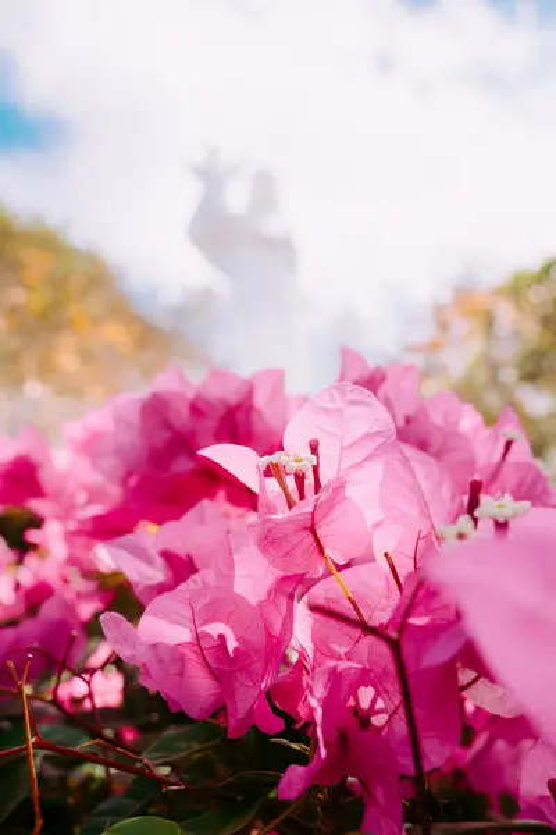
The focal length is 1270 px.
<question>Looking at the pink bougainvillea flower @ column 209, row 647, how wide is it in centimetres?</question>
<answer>5 cm.</answer>
